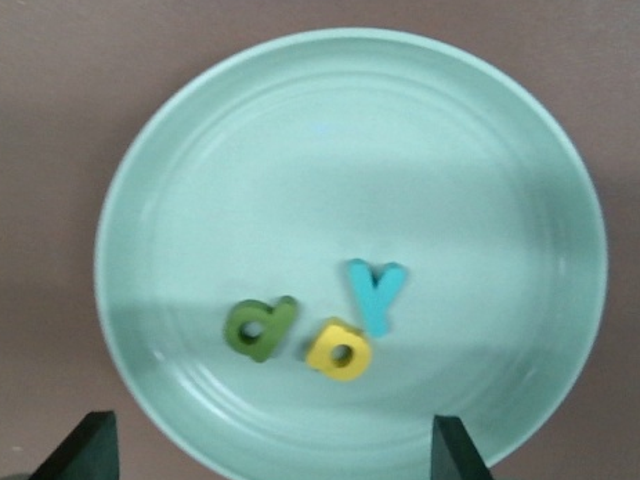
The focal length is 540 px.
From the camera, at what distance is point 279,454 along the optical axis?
0.244m

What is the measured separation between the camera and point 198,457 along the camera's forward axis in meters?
0.230

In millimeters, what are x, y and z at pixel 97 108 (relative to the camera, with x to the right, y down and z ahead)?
(-91, -53, 215)

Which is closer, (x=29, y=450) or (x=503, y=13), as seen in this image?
(x=503, y=13)

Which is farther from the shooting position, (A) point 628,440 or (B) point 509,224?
(A) point 628,440

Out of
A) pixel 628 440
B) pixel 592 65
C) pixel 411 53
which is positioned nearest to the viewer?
pixel 411 53

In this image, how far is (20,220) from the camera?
0.229m

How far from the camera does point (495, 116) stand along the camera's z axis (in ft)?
0.655

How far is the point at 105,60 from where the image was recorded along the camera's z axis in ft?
0.688

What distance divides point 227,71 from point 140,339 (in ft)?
0.380

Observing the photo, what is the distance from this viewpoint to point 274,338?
231 mm

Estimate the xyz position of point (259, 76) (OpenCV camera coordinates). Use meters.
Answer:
(-0.022, -0.060, 0.195)

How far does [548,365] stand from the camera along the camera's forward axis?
22.4 centimetres

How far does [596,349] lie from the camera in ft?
0.798

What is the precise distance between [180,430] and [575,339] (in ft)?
0.556

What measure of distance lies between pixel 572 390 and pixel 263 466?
0.147m

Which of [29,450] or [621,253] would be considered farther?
[29,450]

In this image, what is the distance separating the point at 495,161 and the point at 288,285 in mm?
99

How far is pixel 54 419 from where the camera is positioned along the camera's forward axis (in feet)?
0.843

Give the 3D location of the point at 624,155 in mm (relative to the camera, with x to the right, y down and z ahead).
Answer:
(125, -35, 219)

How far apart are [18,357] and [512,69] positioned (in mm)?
252

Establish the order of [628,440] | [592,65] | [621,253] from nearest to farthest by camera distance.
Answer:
[592,65], [621,253], [628,440]

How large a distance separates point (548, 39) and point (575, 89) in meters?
0.023
